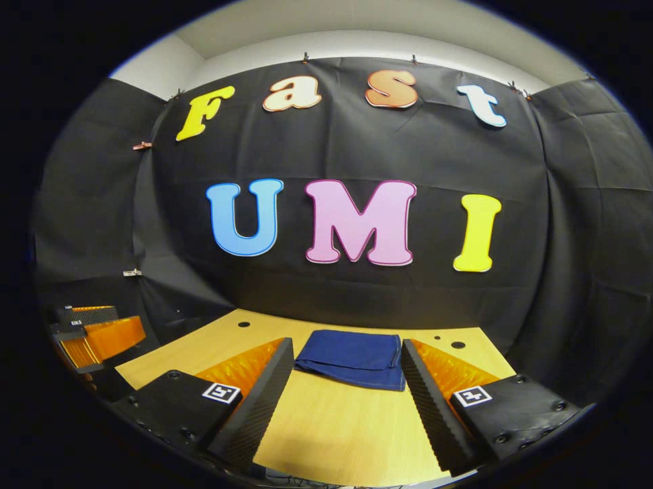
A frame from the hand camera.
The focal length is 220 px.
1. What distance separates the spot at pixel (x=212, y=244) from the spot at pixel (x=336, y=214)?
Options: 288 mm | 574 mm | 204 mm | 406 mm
574 mm
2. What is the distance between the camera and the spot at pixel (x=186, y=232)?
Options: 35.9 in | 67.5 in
35.9 in
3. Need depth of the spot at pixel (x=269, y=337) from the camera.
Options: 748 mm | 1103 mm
748 mm
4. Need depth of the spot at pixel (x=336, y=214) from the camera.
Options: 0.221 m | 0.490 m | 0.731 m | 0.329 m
0.731 m
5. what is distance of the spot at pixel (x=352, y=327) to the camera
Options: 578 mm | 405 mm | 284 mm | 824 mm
824 mm
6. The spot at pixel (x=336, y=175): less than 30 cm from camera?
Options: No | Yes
No
